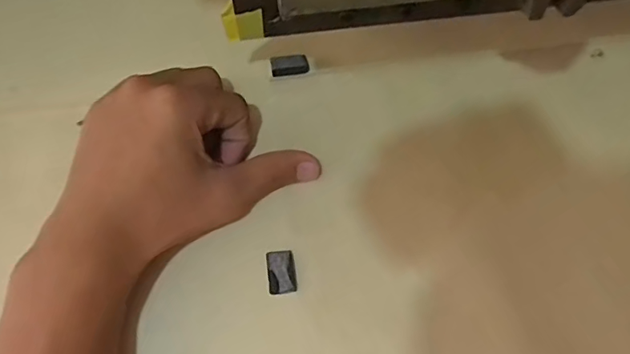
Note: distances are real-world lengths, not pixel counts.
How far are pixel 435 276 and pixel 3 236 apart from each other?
243 mm

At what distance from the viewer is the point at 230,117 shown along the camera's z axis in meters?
0.273

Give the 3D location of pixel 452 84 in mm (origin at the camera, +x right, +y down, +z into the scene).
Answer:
(87, -59, 322)

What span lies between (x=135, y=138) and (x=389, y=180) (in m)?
0.140

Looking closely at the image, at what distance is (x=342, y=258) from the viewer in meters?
0.273

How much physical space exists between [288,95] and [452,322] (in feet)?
0.540

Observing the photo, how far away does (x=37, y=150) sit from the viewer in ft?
1.045

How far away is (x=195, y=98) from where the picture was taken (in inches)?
10.02

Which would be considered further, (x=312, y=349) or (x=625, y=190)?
(x=625, y=190)

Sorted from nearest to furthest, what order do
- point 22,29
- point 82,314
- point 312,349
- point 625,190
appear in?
1. point 82,314
2. point 312,349
3. point 625,190
4. point 22,29

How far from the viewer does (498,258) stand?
0.907ft

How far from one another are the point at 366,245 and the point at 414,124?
8.5cm

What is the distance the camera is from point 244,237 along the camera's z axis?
28.0 cm

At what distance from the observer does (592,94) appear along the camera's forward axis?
0.320 m

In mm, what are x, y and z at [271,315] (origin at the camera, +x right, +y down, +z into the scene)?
(-22, 71, 260)

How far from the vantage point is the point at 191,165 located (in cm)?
25.5

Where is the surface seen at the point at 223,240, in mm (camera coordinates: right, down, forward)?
(-51, 35, 280)

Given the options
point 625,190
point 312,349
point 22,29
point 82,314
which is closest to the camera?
point 82,314

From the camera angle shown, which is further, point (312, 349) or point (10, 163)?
point (10, 163)

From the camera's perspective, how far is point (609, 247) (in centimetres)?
28.1

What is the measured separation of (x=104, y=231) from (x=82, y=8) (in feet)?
0.772

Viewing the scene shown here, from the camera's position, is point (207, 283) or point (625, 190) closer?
point (207, 283)

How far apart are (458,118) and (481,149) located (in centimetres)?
2.4
